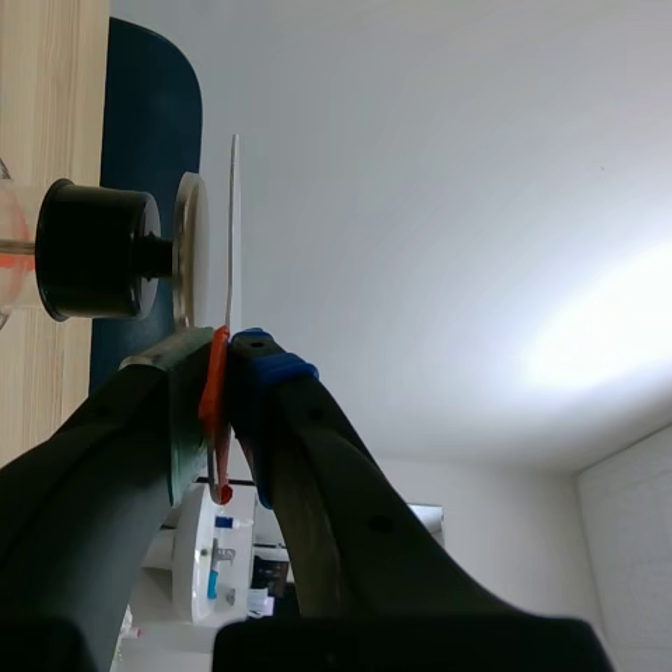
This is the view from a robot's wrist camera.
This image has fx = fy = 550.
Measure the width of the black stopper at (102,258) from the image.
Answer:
1.4 inches
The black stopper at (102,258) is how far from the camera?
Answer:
5.4 inches
